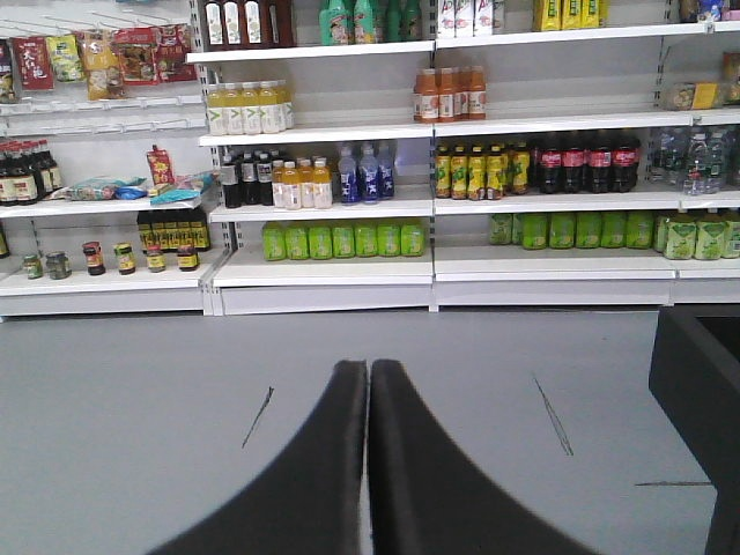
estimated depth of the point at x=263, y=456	153cm
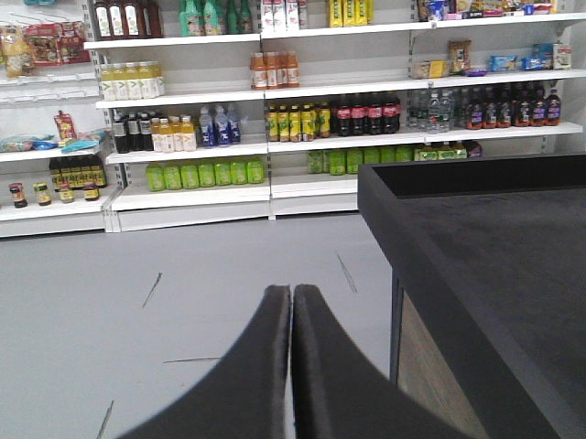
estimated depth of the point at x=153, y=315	178cm
